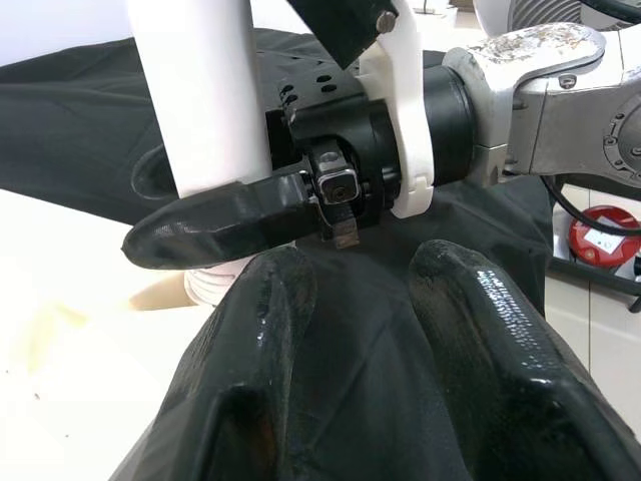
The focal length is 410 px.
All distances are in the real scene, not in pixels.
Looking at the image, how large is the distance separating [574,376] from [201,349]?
0.055m

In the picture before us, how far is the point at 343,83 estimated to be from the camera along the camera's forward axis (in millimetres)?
139

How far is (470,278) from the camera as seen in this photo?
0.073 metres

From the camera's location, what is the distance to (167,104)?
0.121 m

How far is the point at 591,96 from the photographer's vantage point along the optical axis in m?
0.138

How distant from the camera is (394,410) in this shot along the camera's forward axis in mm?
190

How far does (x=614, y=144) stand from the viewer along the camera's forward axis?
0.485 feet

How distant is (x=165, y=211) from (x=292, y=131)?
4.8 centimetres

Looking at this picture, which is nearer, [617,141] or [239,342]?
[239,342]

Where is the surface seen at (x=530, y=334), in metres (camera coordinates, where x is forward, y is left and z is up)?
(0.062, -0.031, -0.014)

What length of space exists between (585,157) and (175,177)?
15.0cm

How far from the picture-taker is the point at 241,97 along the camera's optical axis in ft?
0.411

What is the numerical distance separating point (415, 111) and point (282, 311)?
0.271 feet

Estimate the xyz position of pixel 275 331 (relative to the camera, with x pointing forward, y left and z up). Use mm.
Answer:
(67, 8, -15)

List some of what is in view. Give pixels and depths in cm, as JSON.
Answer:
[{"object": "leg", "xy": [200, 90], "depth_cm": 11.9}]

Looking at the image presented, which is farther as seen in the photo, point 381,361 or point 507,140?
point 381,361

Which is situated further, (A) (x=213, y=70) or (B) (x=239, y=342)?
(A) (x=213, y=70)

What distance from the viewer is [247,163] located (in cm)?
13.5
